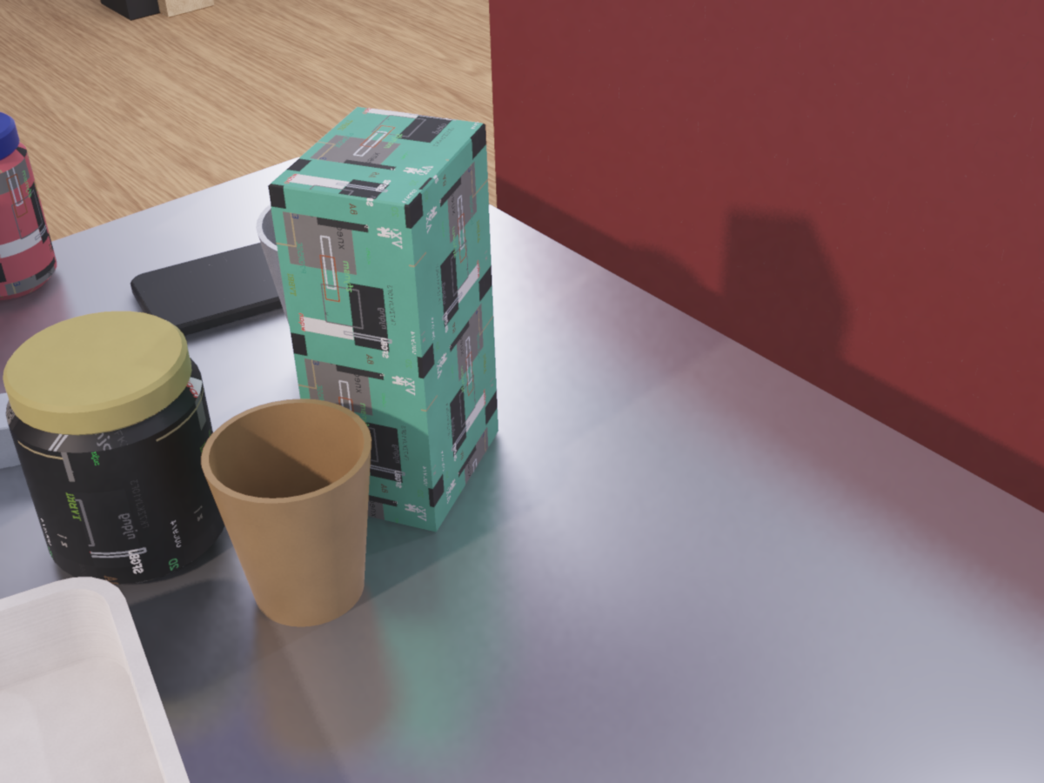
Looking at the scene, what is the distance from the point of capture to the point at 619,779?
489 millimetres

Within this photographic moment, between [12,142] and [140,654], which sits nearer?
[140,654]

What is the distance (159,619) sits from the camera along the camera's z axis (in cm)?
56.4

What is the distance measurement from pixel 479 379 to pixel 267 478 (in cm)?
11.6

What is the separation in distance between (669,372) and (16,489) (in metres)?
0.346

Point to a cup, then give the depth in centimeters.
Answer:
(301, 533), 51.7 centimeters

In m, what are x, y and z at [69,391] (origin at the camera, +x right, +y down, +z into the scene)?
(-0.188, 0.000, 0.531)

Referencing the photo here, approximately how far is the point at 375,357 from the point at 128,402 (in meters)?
0.104

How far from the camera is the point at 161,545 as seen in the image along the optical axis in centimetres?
56.8

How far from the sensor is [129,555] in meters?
0.565

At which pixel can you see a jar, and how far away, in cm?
(114, 445), 53.2 cm

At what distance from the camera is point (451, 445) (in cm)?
60.2

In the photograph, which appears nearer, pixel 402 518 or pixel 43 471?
pixel 43 471

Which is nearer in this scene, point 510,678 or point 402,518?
point 510,678

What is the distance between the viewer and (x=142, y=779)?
0.490 m

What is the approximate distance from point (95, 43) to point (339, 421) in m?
2.654

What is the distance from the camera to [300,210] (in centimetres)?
52.5

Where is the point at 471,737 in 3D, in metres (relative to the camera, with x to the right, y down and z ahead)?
(-0.020, 0.137, 0.507)

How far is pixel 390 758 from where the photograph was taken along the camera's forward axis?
0.500m
